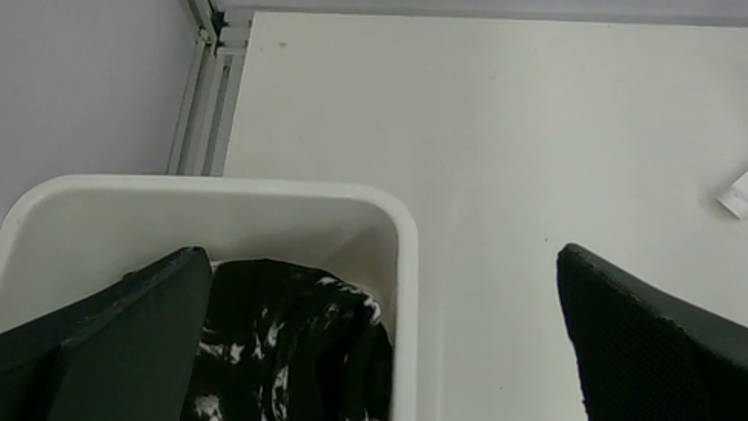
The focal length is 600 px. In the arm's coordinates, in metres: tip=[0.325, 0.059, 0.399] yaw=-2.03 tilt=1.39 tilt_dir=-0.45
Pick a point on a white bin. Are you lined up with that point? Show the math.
White bin: at (401, 321)
Going straight down, the gripper lands at: (391, 408)
Gap right in the image ≈ 0.006 m
Gap up in the image ≈ 0.049 m
Image right, in the arm's axes = (cos(yaw), sin(yaw)) = (cos(-2.03), sin(-2.03)) = (-0.443, -0.896)
Image up, in the arm's axes = (-sin(yaw), cos(yaw)) = (0.896, -0.443)
Move = gap right · image right + gap up · image up = 0.006 · (-0.443, -0.896) + 0.049 · (0.896, -0.443) = (0.041, -0.027) m
Target = tip + move = (0.325, 0.059) + (0.041, -0.027) = (0.366, 0.032) m
Length of the move = √(0.041² + (-0.027)²) = 0.049 m
Lined up (within 0.02 m)? 0.049 ≥ 0.02, so no
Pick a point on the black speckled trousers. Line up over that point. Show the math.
Black speckled trousers: at (281, 414)
Going straight down, the gripper lands at: (391, 408)
Gap right in the image ≈ -0.067 m
Gap up in the image ≈ 0.002 m
Image right, in the arm's axes = (cos(yaw), sin(yaw)) = (cos(-2.03), sin(-2.03)) = (-0.443, -0.896)
Image up, in the arm's axes = (-sin(yaw), cos(yaw)) = (0.896, -0.443)
Move = gap right · image right + gap up · image up = -0.067 · (-0.443, -0.896) + 0.002 · (0.896, -0.443) = (0.031, 0.059) m
Target = tip + move = (0.325, 0.059) + (0.031, 0.059) = (0.356, 0.118) m
Length of the move = √(0.031² + 0.059²) = 0.067 m
Lined up before moving (within 0.02 m)? 0.067 ≥ 0.02, so no
